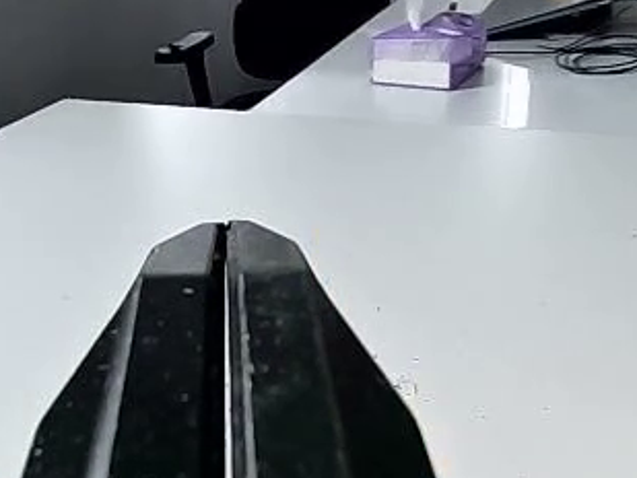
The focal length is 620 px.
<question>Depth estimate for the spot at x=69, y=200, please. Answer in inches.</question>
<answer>About 20.0 in</answer>
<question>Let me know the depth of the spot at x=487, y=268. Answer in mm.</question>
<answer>About 411 mm</answer>
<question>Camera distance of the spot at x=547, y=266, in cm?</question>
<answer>About 41.2 cm</answer>
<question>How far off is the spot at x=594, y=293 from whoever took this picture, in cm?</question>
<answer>About 38.7 cm</answer>
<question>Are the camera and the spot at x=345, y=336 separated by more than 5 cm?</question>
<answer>Yep</answer>
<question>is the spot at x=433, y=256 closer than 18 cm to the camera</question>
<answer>Nope</answer>
